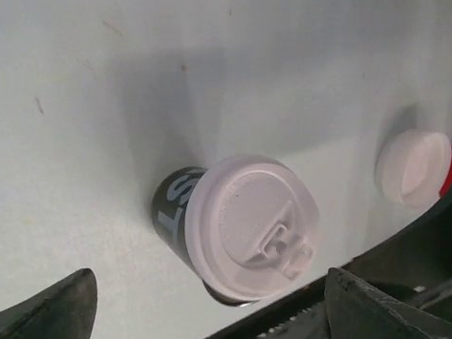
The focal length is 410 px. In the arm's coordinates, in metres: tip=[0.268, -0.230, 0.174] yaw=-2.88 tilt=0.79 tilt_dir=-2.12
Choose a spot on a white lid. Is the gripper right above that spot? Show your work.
White lid: at (252, 211)
Spot straight below the gripper: (65, 182)
Error right in the image ≈ 0.077 m
Error up in the image ≈ -0.008 m
Image right, in the arm's axes = (cos(yaw), sin(yaw)) = (cos(-2.88), sin(-2.88)) = (-0.966, -0.259)
Image up, in the arm's axes = (-sin(yaw), cos(yaw)) = (0.259, -0.966)
Move = error right × image right + error up × image up = 0.077 × (-0.966, -0.259) + (-0.008) × (0.259, -0.966) = (-0.076, -0.012) m
New position = tip + move = (0.268, -0.230) + (-0.076, -0.012) = (0.192, -0.242) m
Length of the move = √((-0.076)² + (-0.012)²) = 0.077 m
Lined up (within 0.02 m)? 0.077 ≥ 0.02, so no
